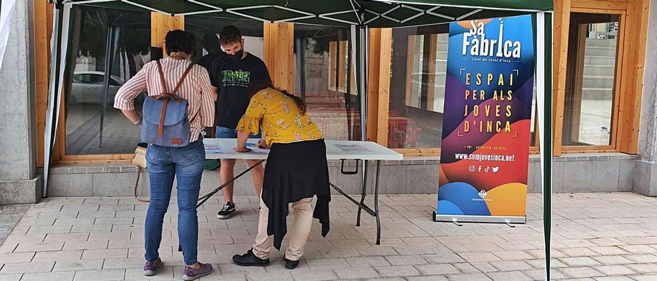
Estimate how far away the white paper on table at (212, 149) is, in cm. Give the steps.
Edges: (204, 149), (221, 148)
Actual size ≈ 11.8 cm
Size in the image = sqrt((221 - 204)^2 + (149 - 148)^2) = 17 px
Focal length ≈ 630 px
Distance = focal length * actual size / size in the image = 630 * 11.8 / 17 = 437.3 cm
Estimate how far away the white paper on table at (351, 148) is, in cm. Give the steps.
Edges: (334, 145), (371, 151)
Actual size ≈ 28.3 cm
Size in the image = sqrt((371 - 334)^2 + (151 - 145)^2) = 37 px
Distance = focal length * actual size / size in the image = 630 * 28.3 / 37 = 481.9 cm
